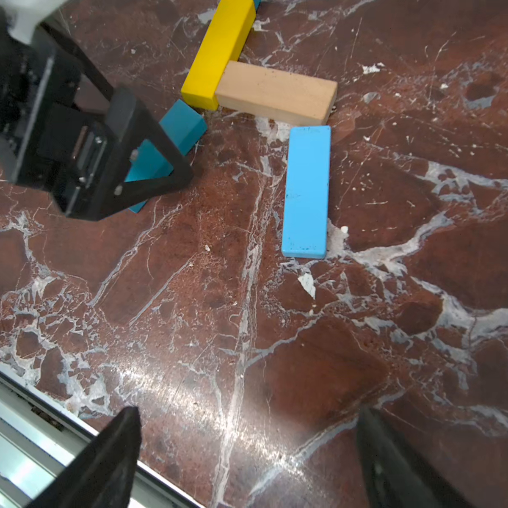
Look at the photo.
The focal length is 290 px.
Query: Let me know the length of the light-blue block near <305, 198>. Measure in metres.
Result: 0.09 m
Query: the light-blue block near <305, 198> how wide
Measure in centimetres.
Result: 3 cm
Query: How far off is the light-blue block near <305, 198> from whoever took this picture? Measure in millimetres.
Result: 194 mm
